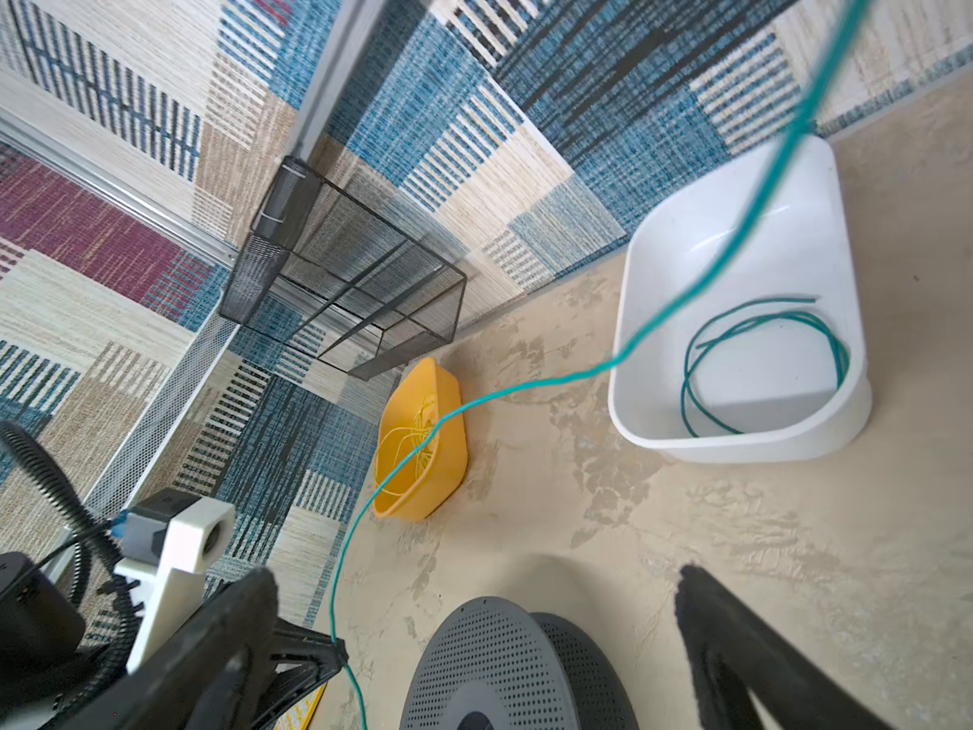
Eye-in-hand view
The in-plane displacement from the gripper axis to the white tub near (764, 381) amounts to 0.227 m right and 0.070 m down.
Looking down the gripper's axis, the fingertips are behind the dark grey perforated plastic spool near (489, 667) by 0.120 m.
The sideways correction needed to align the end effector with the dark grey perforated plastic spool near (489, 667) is 0.012 m right.
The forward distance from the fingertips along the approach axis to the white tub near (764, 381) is 0.213 m.
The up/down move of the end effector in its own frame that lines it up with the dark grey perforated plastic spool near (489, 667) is 0.252 m down.
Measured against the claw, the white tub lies right.
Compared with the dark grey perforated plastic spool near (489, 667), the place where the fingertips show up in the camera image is higher.
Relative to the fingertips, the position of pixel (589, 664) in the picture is lower.
